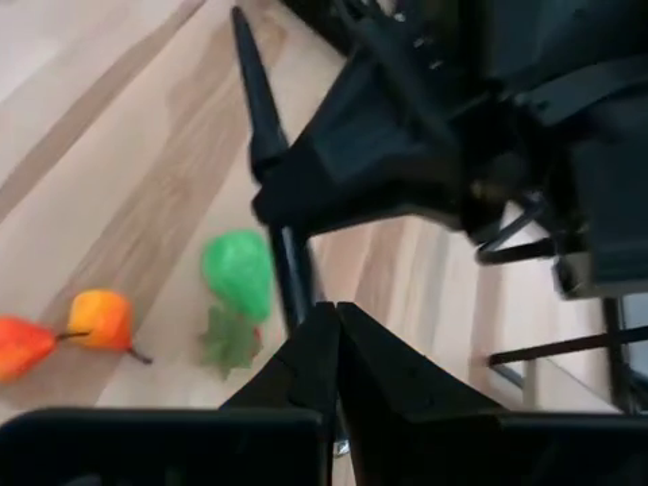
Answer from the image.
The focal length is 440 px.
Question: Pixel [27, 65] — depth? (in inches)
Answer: 10.2

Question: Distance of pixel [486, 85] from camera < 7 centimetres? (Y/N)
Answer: N

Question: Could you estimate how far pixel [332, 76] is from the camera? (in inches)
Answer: 17.1

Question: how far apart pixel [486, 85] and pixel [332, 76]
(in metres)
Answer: 0.328

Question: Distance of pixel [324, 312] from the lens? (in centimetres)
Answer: 9.9

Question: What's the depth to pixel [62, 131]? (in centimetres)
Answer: 25.8

